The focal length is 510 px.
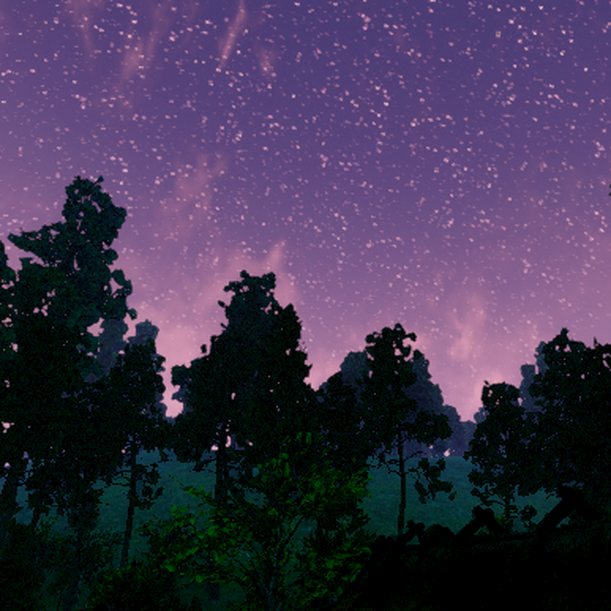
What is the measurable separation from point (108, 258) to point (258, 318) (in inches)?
1104

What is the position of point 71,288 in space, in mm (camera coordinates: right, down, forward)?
(-30103, -1914, 66765)

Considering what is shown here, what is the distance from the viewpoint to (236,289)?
7583 cm

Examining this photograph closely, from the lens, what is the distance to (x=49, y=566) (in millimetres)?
56186

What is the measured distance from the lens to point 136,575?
1190 inches

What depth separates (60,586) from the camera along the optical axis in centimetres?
5006

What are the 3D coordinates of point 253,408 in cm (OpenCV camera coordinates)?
(-560, 1133, 5421)

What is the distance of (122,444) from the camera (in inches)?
2234

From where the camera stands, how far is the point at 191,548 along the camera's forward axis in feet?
70.3

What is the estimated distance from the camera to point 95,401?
180 ft

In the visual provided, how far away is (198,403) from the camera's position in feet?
185

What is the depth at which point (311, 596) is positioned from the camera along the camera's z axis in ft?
68.7

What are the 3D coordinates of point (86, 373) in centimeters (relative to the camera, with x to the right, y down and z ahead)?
(-3178, 1017, 7375)
